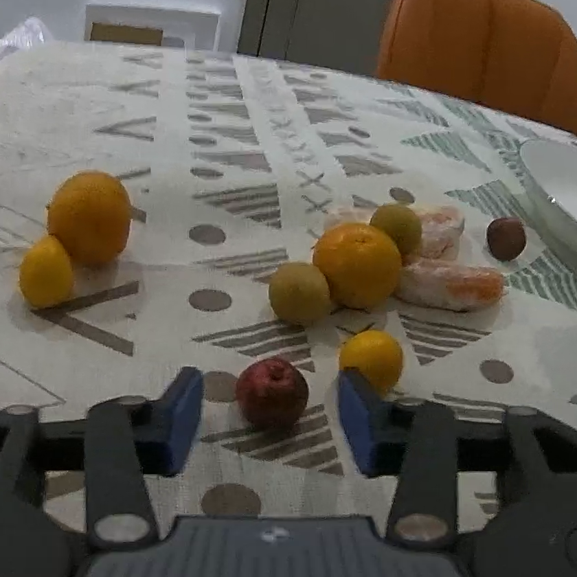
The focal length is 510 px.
(1) If you kept only the pixel columns with index above width / 2, would the lemon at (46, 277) still be visible?
Solution: No.
(2) Suppose a fan blew on the lemon from the side that faces the centre of the picture. Which way would it get pushed, left or right?
Solution: Left.
